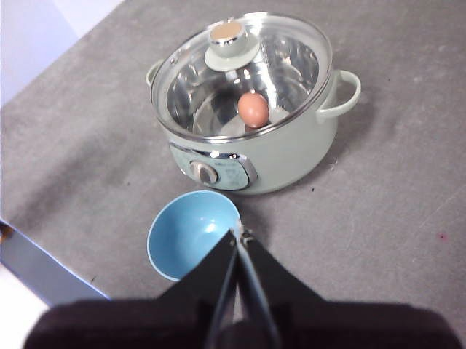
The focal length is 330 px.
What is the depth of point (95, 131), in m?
0.641
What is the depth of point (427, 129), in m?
0.463
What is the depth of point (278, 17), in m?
0.441
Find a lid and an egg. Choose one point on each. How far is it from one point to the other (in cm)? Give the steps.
Lid: at (287, 51), depth ≈ 45.8 cm
Egg: at (253, 107), depth ≈ 45.0 cm
Difference in the image plane ≈ 9.3 cm
Depth difference = 45.8 - 45.0 = 0.8 cm
Distance = sqrt(difference in the image plane^2 + depth difference^2) = sqrt(9.3^2 + 0.8^2) = 9.3 cm
